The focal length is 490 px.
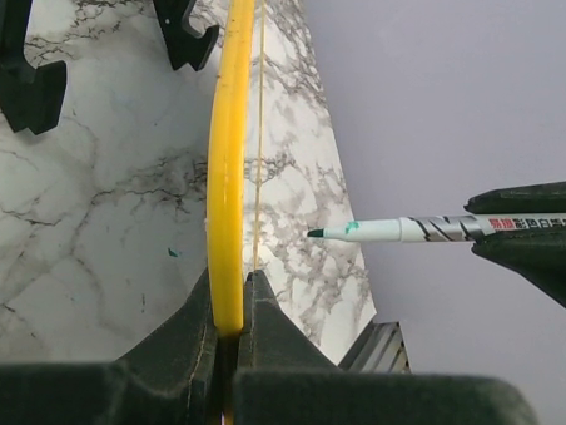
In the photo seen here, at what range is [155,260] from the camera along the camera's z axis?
27.2cm

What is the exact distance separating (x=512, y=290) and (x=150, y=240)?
1.673 ft

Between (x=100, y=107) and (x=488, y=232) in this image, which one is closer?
(x=488, y=232)

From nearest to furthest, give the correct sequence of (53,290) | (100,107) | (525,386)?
1. (53,290)
2. (100,107)
3. (525,386)

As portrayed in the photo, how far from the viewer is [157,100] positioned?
11.97 inches

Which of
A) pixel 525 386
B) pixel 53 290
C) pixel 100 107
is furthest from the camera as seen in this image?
pixel 525 386

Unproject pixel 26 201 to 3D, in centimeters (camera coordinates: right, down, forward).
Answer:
(-11.0, -0.5, 20.4)

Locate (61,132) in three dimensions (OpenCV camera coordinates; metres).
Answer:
(-0.106, -0.038, 0.229)

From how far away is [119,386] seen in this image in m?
0.037

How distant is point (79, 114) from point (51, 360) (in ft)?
0.391

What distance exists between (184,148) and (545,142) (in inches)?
17.92

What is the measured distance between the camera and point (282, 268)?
41.6 centimetres

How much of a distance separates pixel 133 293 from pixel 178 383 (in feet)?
0.646

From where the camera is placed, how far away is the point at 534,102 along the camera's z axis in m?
0.582

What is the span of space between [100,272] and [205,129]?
0.488 feet

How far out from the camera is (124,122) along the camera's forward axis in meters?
0.271

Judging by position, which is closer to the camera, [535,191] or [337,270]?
[535,191]

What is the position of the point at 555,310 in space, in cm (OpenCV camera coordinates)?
(33.2, 12.0, 61.0)

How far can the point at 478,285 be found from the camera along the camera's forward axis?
2.089 feet

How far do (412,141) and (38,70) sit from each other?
0.522 m

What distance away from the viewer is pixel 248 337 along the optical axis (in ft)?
0.295

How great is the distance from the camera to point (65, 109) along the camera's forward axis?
234mm
